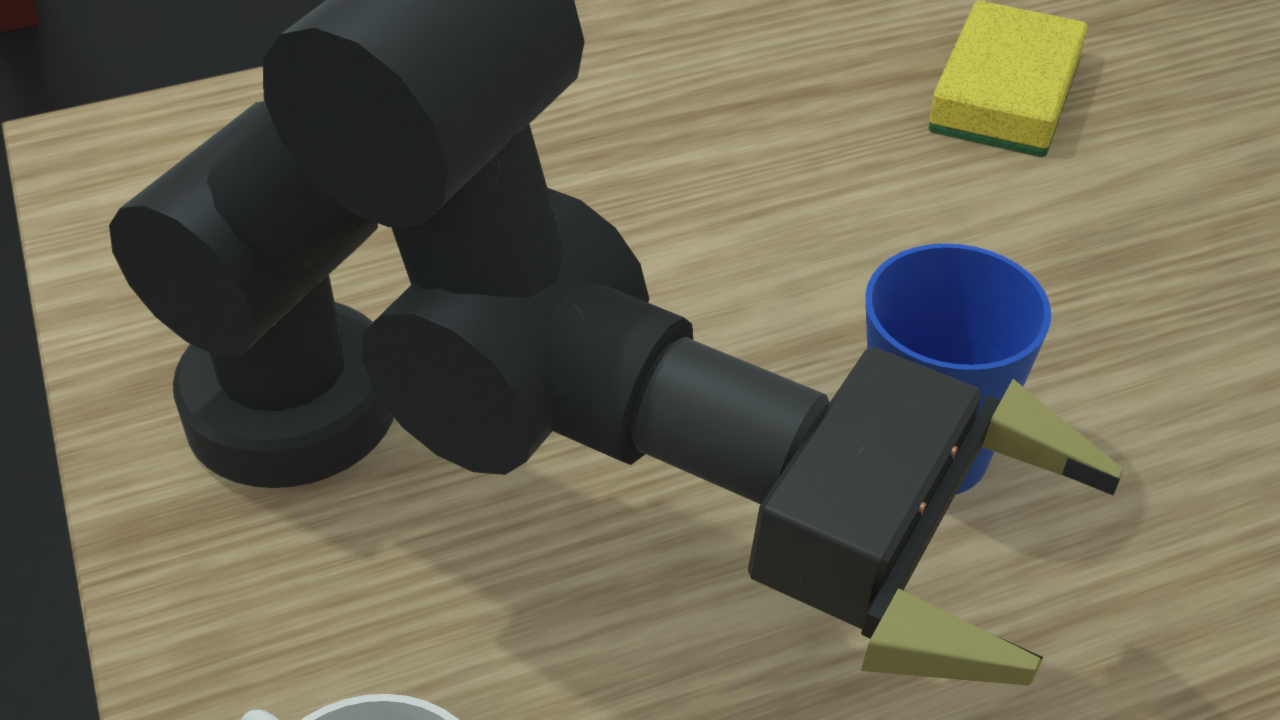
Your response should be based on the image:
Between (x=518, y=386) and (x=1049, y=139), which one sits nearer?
(x=518, y=386)

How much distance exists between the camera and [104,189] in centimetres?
93.4

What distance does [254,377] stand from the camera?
2.434ft

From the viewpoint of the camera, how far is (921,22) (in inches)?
41.58

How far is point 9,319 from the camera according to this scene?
6.480 feet

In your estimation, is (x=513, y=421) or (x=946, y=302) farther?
(x=946, y=302)

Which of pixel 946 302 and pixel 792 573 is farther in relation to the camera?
pixel 946 302

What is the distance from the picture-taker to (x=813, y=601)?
567 mm

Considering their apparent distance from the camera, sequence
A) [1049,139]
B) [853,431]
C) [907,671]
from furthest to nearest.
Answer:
[1049,139] > [853,431] > [907,671]

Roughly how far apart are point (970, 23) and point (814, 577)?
0.553 m

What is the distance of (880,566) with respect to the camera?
54.1 cm

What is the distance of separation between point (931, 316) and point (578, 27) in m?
0.262

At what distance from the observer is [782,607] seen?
717 mm

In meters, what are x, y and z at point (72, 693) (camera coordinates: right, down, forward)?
(-0.578, 0.340, 1.586)

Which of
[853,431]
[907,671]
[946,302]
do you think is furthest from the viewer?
[946,302]

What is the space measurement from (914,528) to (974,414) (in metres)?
0.064

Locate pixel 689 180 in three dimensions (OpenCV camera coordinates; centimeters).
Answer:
(3.0, -10.8, 93.7)

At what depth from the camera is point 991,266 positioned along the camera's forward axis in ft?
2.418

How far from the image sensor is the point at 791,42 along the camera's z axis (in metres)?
1.040

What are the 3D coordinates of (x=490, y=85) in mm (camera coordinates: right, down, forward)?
(-53, -97, 551)

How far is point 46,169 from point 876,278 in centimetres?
52.8

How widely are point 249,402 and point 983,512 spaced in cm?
36.0

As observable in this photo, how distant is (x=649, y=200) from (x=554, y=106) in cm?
11.2
